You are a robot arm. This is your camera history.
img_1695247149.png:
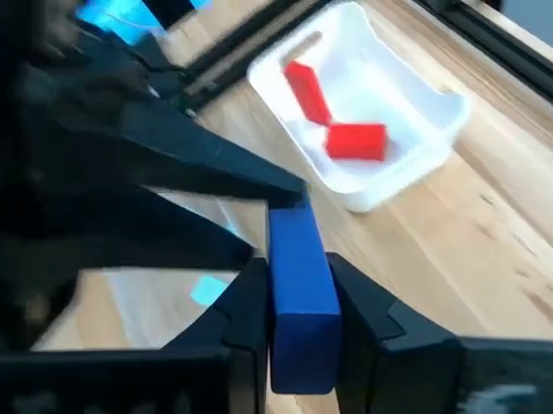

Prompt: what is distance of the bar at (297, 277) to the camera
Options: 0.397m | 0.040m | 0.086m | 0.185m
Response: 0.086m

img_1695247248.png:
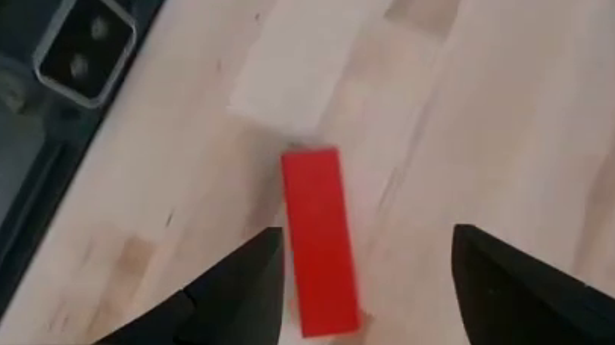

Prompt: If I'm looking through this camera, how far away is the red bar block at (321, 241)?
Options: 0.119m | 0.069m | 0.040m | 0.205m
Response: 0.205m

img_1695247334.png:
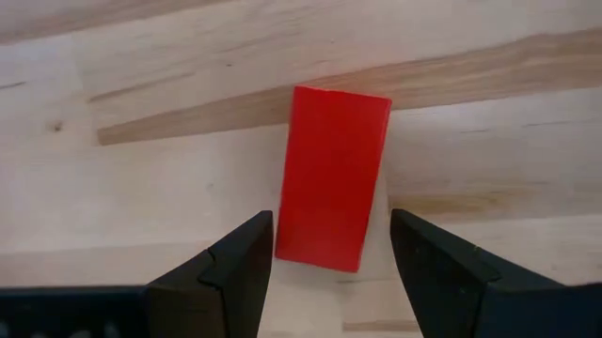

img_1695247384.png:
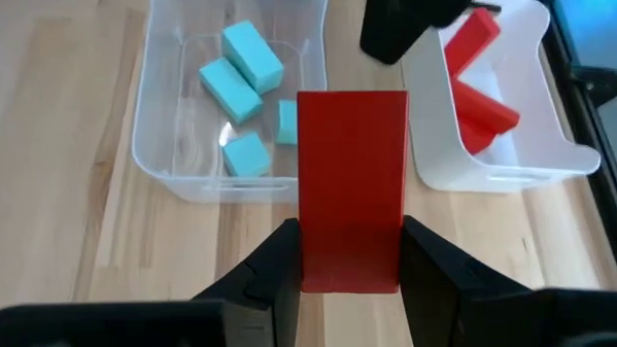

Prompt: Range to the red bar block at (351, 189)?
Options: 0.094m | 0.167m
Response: 0.094m

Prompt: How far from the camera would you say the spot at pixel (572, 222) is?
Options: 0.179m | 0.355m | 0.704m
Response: 0.355m

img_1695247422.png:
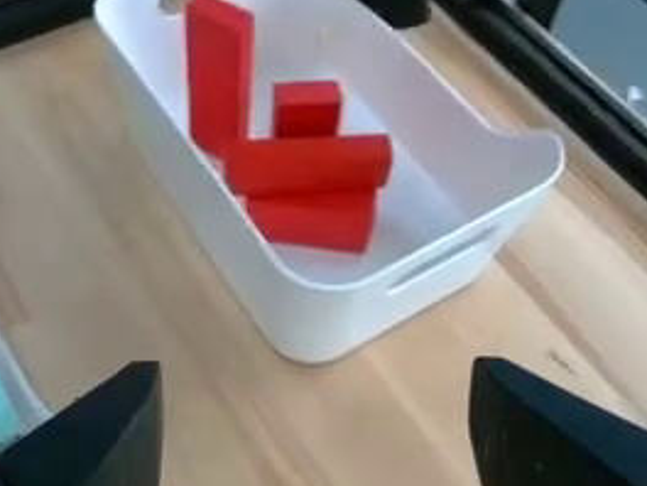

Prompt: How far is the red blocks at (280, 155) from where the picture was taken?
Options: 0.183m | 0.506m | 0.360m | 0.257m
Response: 0.360m

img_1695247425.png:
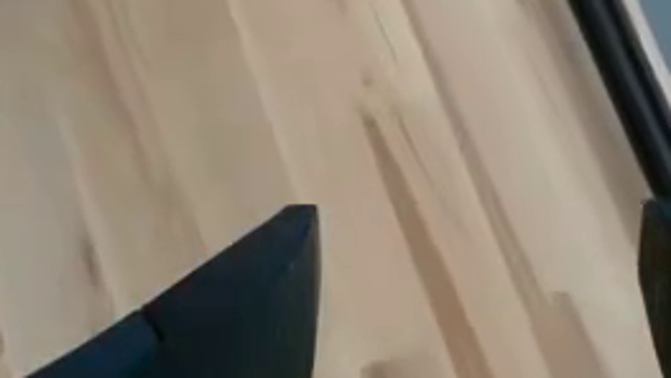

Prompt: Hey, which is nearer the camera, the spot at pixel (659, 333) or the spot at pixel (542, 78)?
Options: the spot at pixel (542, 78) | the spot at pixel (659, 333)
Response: the spot at pixel (659, 333)

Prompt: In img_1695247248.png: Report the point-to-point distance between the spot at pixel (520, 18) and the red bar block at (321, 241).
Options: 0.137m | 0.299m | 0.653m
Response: 0.137m

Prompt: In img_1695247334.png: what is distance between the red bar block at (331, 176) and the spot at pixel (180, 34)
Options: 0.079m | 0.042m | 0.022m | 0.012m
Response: 0.079m

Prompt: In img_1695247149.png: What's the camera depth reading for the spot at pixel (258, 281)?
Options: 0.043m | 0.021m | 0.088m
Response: 0.088m

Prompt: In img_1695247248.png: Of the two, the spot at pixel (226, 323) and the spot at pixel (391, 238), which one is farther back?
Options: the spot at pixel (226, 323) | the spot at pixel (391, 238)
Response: the spot at pixel (391, 238)

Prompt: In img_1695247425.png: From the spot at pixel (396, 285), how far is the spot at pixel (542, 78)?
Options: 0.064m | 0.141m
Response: 0.141m

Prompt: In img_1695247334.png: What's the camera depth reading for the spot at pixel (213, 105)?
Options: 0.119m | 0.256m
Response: 0.119m

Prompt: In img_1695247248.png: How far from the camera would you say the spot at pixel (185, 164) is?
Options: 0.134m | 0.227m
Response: 0.227m

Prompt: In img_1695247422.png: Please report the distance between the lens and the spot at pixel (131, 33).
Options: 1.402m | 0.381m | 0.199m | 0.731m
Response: 0.381m

